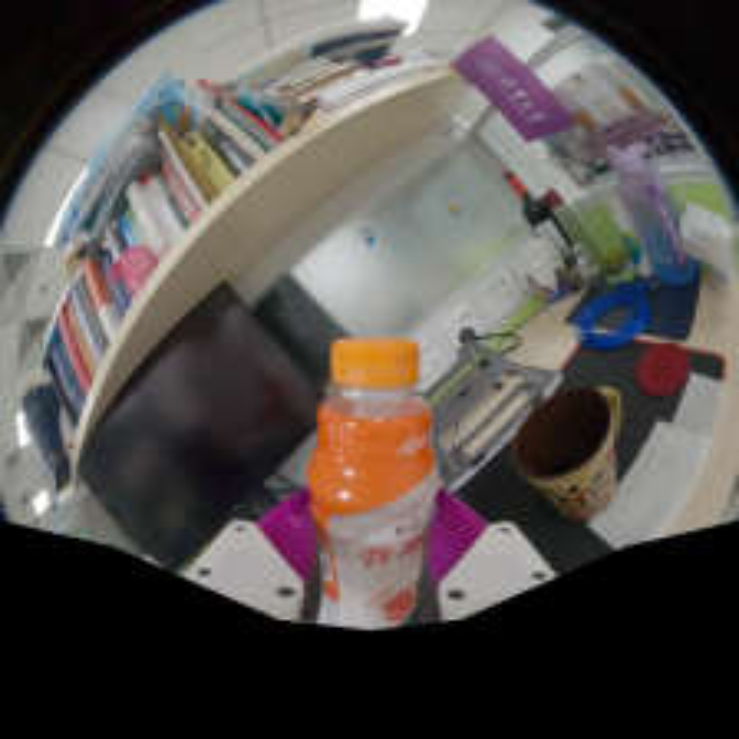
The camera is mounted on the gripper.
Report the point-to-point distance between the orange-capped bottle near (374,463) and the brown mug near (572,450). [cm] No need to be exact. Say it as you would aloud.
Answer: twenty-two centimetres
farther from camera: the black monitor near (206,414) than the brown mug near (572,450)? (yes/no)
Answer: yes
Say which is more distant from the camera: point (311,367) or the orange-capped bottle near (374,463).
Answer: point (311,367)
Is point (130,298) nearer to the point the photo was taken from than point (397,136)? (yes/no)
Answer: yes
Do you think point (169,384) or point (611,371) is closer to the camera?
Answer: point (611,371)
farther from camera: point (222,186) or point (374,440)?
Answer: point (222,186)
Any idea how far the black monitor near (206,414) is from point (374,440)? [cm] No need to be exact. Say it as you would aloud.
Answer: forty-six centimetres
